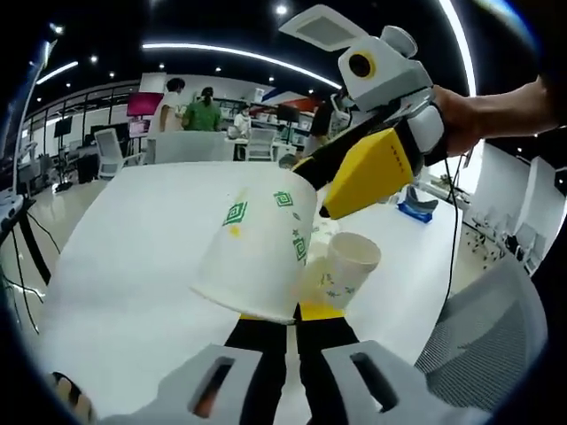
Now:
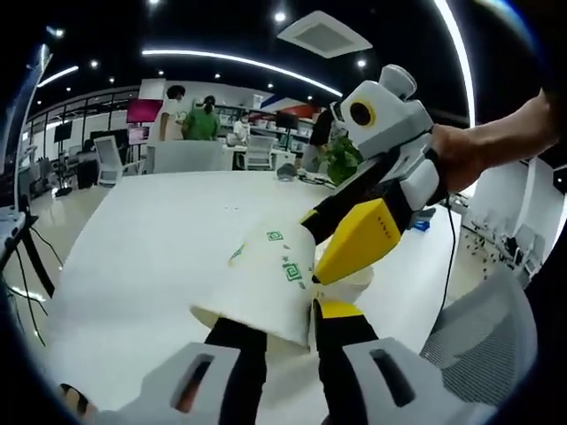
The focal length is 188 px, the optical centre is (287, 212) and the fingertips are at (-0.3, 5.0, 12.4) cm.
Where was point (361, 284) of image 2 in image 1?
[369, 264]
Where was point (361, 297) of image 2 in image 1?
[368, 281]
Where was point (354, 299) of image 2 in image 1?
[361, 283]
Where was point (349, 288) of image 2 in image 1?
[356, 267]
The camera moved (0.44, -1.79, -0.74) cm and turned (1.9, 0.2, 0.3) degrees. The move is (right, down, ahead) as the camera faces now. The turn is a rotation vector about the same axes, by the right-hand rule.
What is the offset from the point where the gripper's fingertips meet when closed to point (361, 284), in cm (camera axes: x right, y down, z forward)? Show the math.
In image 1: (369, 264)
Lens distortion: too large to triangulate
Depth by eye ≈ 20.4 cm
Right of the camera ≈ 9.0 cm
Down from the camera ≈ 8.8 cm
Offset = (right, down, depth) − fingertips = (9.0, 8.8, 20.4) − (-0.3, 5.0, 12.4) = (9.3, 3.8, 8.0) cm
If I closed now, would that point be between the fingertips? no
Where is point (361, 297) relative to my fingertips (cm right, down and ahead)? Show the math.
In image 1: (368, 281)
Lens distortion: too large to triangulate
Depth by eye ≈ 29.9 cm
Right of the camera ≈ 13.6 cm
Down from the camera ≈ 15.7 cm
Offset = (right, down, depth) − fingertips = (13.6, 15.7, 29.9) − (-0.3, 5.0, 12.4) = (13.9, 10.7, 17.5) cm
If I closed now, would that point be between the fingertips? no
